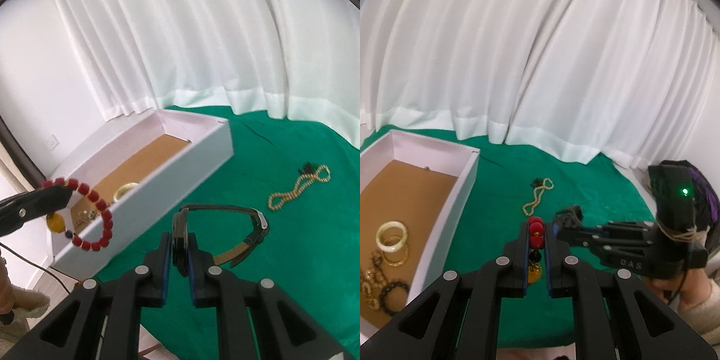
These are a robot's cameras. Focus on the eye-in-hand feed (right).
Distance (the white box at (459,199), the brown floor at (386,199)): 21.1 centimeters
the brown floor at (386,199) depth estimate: 28.8 centimeters
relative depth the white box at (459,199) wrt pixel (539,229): 19.1 centimeters
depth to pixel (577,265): 7.3 centimeters
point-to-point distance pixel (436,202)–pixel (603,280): 39.5 centimeters
